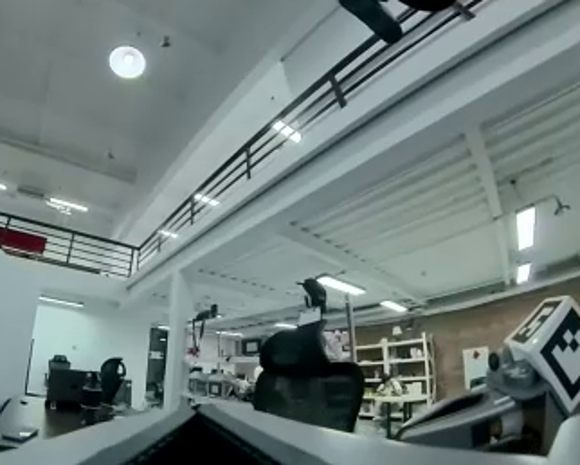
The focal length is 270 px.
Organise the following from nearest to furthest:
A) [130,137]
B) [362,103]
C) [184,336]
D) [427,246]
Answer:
[362,103] < [184,336] < [427,246] < [130,137]

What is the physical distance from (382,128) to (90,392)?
7.833 feet

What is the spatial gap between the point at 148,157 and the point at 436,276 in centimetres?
656.0

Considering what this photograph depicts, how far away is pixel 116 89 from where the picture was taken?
4307mm

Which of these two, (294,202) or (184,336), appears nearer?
(294,202)

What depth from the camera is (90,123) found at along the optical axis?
469.5 cm

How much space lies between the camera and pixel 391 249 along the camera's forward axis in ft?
12.921

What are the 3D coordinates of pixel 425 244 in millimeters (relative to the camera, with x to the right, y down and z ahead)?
(1877, 121, 3898)

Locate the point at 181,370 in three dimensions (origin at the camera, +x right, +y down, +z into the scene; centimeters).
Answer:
(-121.1, 164.8, 278.9)

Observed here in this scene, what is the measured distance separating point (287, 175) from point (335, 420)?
6.858 feet

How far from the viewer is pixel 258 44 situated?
3.756m

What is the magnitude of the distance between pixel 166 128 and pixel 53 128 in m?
2.627

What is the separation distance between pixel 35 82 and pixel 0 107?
1170 millimetres

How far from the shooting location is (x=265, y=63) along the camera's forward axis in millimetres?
3721

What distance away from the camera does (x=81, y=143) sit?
16.435 ft

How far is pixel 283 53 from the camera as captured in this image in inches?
143.95

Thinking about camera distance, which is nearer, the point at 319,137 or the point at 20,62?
the point at 319,137

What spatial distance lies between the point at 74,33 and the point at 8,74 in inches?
67.54

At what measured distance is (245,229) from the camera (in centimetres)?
269.7

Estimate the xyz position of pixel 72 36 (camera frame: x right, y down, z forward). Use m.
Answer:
(-3.215, -3.554, 3.202)

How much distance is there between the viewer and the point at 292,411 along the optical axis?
80.2cm

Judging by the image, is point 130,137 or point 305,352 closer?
point 305,352

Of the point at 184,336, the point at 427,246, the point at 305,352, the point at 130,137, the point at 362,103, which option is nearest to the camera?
the point at 305,352
